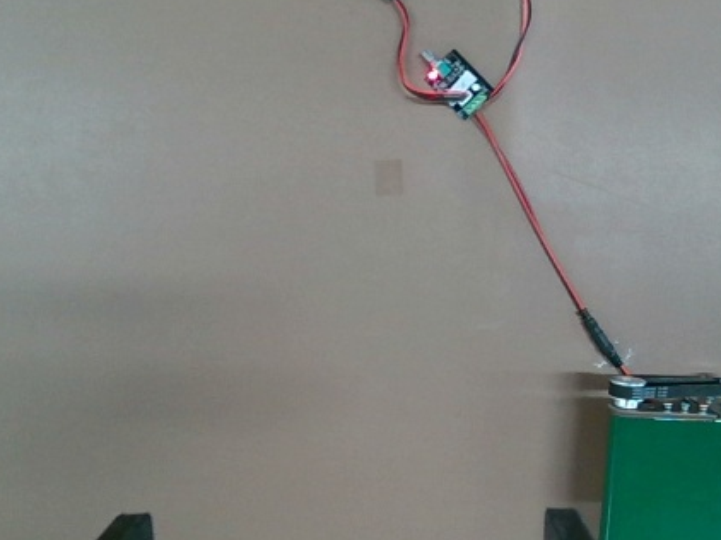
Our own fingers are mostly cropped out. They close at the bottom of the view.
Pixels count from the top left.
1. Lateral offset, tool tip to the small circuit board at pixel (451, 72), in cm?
For the fingers to line up with the small circuit board at pixel (451, 72), the hand should shift 5.6 cm right.
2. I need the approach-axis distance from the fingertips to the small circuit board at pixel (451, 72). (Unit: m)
The forward distance from the fingertips along the gripper's pointing direction to the small circuit board at pixel (451, 72) is 0.398 m.
